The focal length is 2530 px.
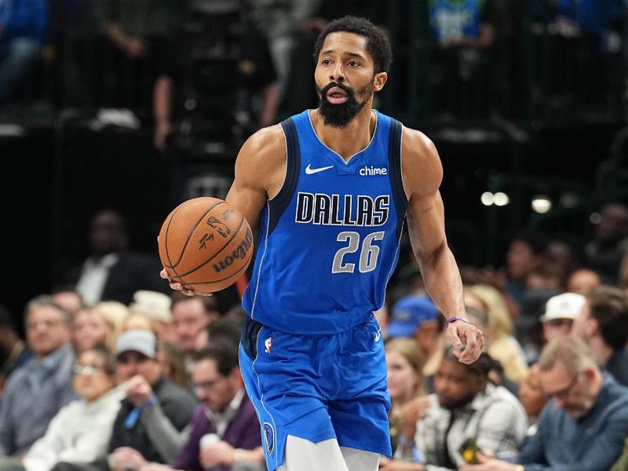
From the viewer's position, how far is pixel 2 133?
24.6 meters

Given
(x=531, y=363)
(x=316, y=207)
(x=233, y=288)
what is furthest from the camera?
(x=233, y=288)

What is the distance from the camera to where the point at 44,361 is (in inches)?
712

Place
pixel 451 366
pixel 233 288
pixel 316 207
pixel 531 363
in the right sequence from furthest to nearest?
1. pixel 233 288
2. pixel 531 363
3. pixel 451 366
4. pixel 316 207

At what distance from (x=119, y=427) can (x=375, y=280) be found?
17.8 ft

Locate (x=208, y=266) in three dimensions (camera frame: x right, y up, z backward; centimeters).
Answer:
(-41, -12, -984)

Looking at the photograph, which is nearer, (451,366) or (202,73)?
(451,366)

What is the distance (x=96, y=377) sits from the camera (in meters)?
16.0

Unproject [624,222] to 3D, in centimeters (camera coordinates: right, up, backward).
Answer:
(254, 11, -2072)

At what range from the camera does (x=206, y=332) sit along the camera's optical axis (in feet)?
52.1

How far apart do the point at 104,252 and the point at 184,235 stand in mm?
12463

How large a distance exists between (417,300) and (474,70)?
666 centimetres

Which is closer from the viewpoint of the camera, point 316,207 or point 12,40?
point 316,207

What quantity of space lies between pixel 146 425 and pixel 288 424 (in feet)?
17.5

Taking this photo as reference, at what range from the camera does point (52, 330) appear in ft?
60.6

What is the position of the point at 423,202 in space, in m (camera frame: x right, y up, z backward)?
(0.45, 0.13, -10.43)

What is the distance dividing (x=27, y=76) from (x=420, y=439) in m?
11.6

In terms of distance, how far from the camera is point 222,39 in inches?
875

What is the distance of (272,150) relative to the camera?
9977 mm

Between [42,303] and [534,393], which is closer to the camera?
[534,393]

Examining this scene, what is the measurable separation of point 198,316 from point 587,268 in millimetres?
3575

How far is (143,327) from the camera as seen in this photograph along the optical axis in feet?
53.7

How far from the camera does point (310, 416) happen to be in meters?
9.69
